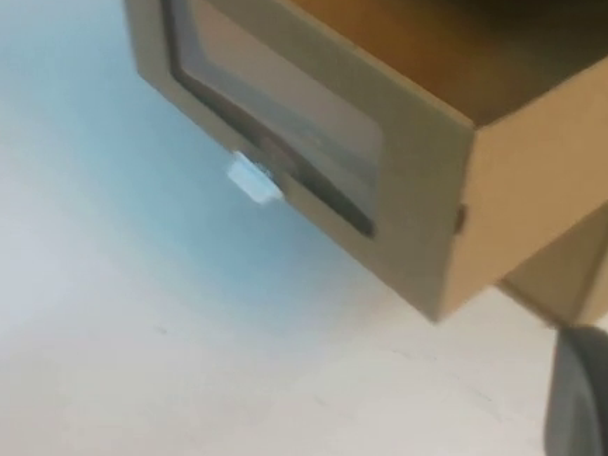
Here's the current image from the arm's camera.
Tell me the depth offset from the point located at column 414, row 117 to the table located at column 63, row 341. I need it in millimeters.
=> 211
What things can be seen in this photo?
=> An open brown cardboard box with a window and a pale blue tab, another brown cardboard piece behind it, a pale surface, and part of a dark object at the lower right edge.
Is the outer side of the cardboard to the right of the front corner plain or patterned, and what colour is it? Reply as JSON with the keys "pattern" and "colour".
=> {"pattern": "plain", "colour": "brown"}
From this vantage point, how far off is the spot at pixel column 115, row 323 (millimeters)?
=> 588
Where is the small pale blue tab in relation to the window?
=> The small pale blue tab is at the lower edge of the box's front, just below the window.
